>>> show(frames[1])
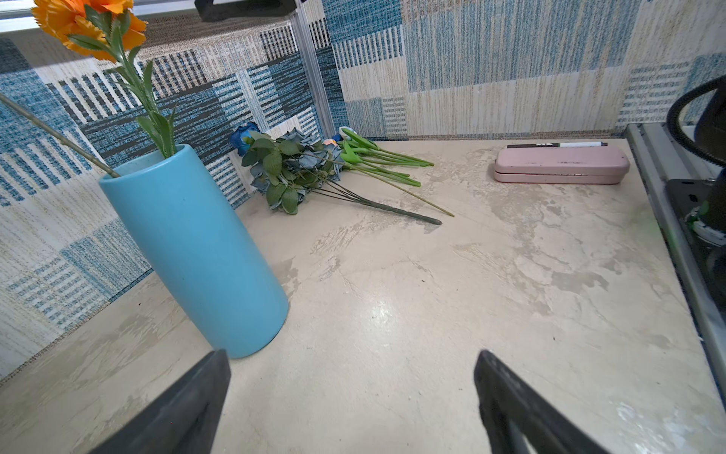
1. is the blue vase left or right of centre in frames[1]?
Left
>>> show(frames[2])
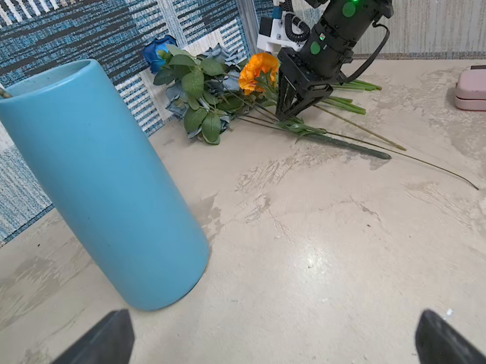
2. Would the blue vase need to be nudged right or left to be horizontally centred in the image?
Right
